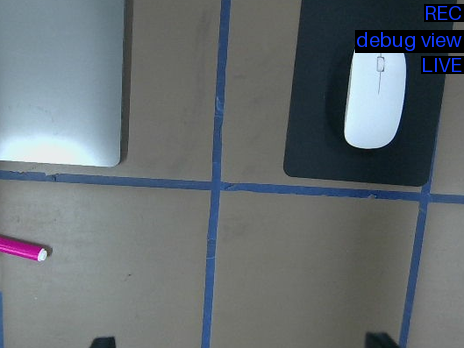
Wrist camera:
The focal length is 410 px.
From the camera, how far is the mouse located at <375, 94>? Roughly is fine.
0.42 meters
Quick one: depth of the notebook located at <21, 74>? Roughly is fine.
0.43 meters
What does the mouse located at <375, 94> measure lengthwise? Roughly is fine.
0.11 meters
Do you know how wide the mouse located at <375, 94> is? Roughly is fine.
0.06 meters
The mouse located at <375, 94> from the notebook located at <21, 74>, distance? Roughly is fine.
0.37 meters
